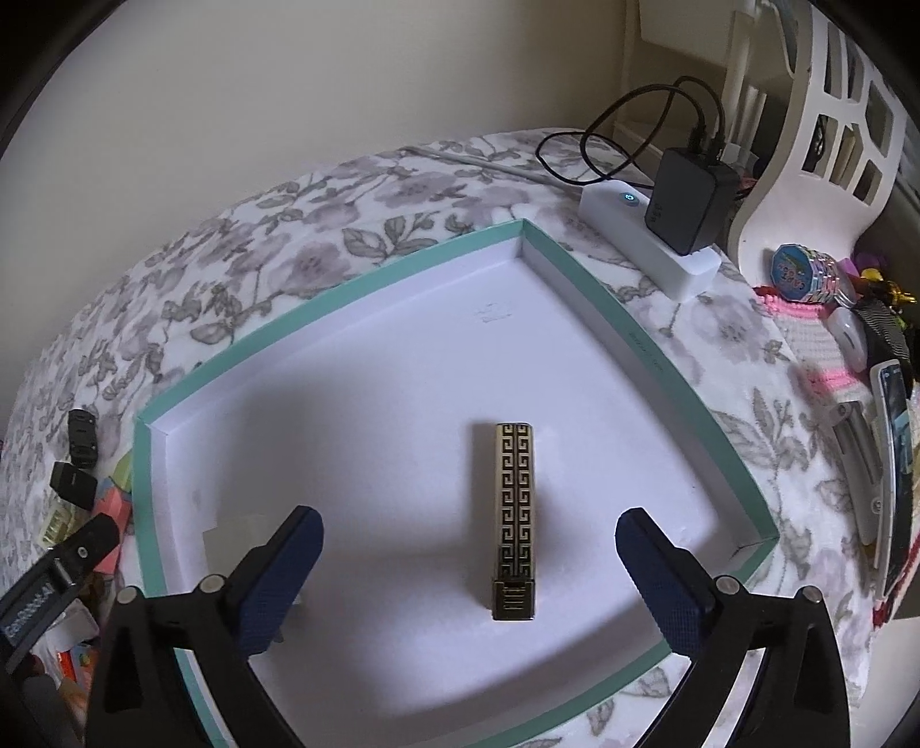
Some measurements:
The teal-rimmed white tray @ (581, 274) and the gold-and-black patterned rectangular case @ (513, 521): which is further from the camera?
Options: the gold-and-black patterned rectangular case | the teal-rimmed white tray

the teal-rimmed white tray

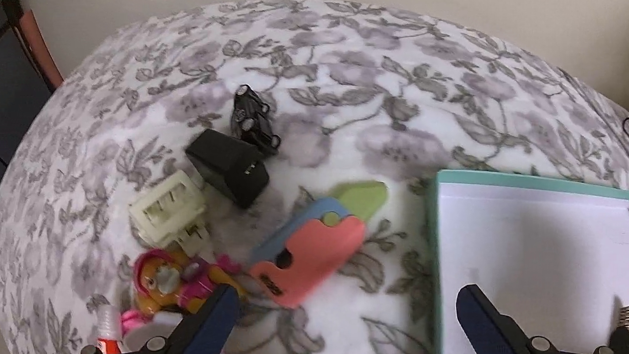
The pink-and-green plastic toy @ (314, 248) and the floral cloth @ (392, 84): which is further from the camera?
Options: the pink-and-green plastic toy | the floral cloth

the floral cloth

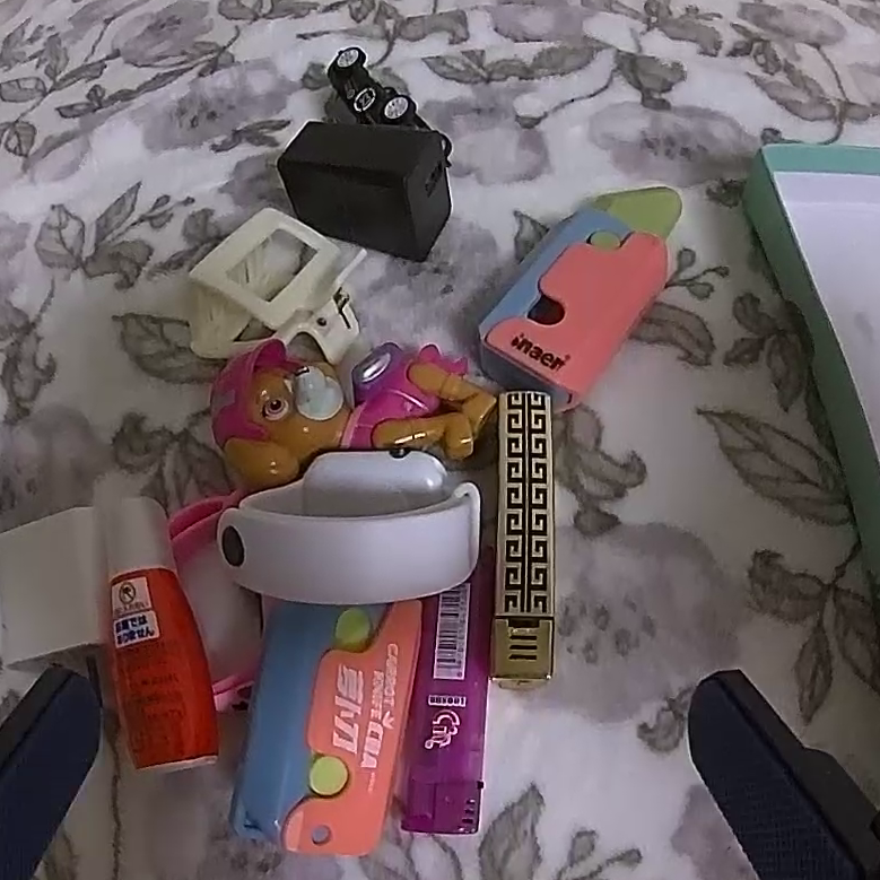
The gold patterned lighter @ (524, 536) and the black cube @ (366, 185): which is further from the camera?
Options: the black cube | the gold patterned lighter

the black cube

